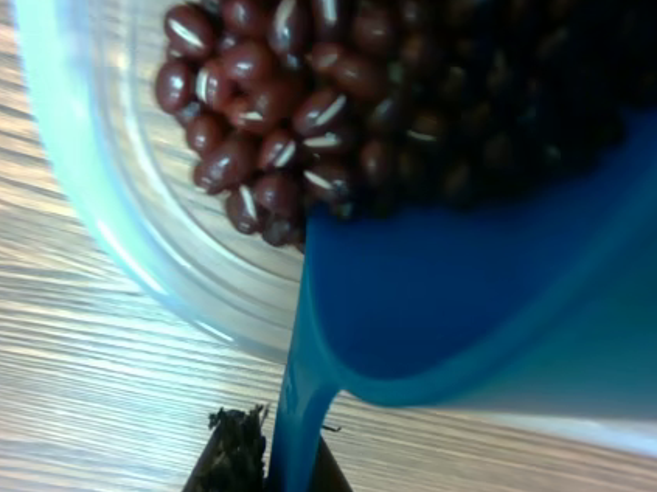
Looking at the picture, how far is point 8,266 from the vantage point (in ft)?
0.50

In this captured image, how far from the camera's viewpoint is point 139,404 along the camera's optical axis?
0.18 meters

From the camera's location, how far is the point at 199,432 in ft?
0.63

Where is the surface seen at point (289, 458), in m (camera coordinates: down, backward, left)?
(0.030, -0.070, 0.006)

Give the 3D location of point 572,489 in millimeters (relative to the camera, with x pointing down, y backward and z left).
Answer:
(93, -199, -92)

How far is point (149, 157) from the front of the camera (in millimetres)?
133

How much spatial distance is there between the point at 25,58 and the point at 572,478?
0.746 ft

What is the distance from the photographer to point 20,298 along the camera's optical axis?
0.527ft

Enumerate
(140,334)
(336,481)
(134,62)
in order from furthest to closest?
(140,334)
(134,62)
(336,481)

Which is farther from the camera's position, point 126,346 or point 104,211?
point 126,346

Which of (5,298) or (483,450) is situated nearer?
(5,298)

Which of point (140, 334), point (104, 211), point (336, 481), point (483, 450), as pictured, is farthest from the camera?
point (483, 450)

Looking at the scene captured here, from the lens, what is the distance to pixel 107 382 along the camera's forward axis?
7.06 inches

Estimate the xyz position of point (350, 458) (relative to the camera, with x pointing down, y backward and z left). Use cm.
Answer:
(8.2, -19.6, -0.8)

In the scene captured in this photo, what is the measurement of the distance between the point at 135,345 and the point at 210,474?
0.386 feet

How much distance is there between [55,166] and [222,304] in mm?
64

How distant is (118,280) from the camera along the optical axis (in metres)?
0.15

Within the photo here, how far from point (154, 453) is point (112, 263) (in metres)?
0.09

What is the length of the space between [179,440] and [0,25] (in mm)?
154

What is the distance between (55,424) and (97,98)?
13.9 cm

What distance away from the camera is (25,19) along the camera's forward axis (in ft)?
0.38

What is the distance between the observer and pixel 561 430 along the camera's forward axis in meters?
0.18

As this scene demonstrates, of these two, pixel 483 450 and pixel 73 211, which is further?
pixel 483 450
